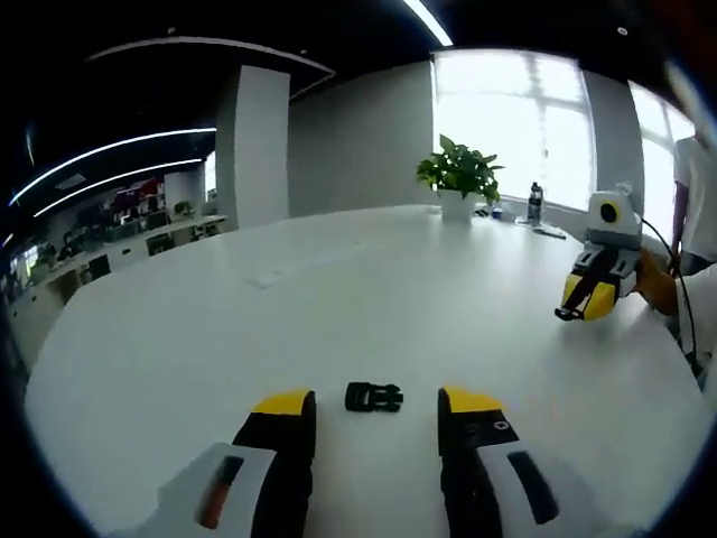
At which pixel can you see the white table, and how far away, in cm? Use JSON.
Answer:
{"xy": [337, 304], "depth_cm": 23.7}

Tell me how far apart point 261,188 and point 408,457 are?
2.891 metres

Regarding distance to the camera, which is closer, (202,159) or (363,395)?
(363,395)

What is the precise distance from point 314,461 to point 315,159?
11.488ft

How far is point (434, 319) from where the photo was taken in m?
0.208

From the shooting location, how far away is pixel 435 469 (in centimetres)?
8.1

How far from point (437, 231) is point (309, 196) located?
304.3 centimetres

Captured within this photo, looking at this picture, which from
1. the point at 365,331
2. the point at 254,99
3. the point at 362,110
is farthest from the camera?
the point at 362,110

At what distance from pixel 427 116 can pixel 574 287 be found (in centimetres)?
257.7

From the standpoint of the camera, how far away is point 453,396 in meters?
0.096

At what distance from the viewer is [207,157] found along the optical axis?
390.8 cm

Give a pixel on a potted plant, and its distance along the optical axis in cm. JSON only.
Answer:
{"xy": [458, 178], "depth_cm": 83.2}

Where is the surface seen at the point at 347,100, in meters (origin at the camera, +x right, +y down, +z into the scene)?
(-0.280, -2.354, 2.404)

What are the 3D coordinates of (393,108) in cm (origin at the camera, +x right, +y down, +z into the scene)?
(27.5, -197.3, 215.6)

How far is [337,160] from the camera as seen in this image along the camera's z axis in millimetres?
2788

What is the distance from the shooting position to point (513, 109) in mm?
1541

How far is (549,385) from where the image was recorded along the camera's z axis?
118mm

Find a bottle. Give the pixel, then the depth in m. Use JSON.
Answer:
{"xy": [537, 204], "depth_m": 0.997}

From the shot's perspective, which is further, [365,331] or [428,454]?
[365,331]

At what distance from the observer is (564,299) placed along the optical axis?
17.1 cm
